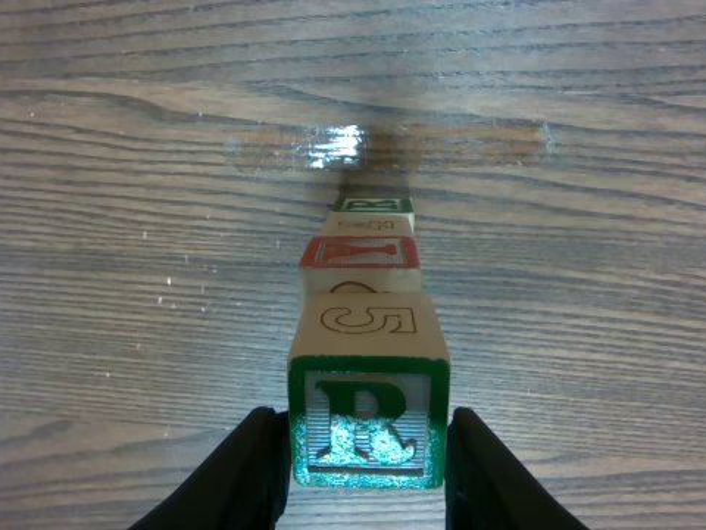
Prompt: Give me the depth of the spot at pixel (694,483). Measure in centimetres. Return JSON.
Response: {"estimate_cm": 23.2}

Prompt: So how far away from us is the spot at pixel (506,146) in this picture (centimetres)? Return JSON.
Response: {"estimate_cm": 18.9}

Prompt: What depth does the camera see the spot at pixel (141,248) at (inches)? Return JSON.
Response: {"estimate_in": 8.3}

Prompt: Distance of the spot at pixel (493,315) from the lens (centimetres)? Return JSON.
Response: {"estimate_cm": 21.1}

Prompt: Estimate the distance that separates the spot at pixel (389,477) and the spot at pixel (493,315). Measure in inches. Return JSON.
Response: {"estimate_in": 5.2}

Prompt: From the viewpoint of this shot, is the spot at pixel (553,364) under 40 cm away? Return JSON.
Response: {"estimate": true}

